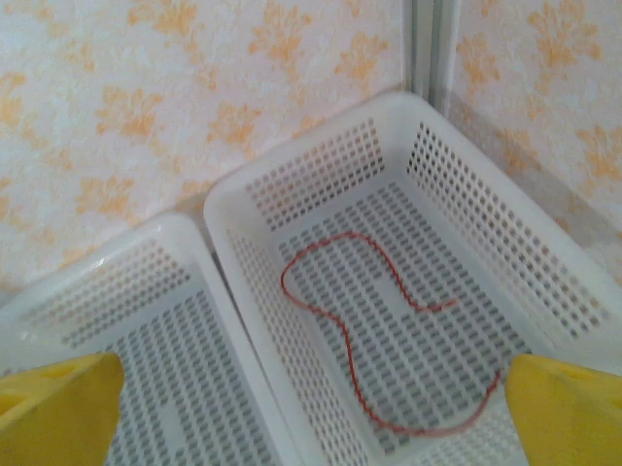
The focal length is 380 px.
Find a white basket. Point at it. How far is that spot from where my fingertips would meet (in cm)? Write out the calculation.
Where the fingertips would meet: at (316, 372), depth ≈ 9.3 cm
White basket: at (387, 172), depth ≈ 48.3 cm
Ahead = object depth − fingertip depth = 48.3 − 9.3 = 39.0 cm
Right of the fingertips ≈ 9.1 cm
Down from the fingertips ≈ -10.8 cm
Distance = √(ahead² + right² + down²) = √(39.0² + 9.1² + (-10.8)²) = 41.5 cm
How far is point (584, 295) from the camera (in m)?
0.295
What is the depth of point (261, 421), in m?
0.381
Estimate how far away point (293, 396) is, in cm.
29.5
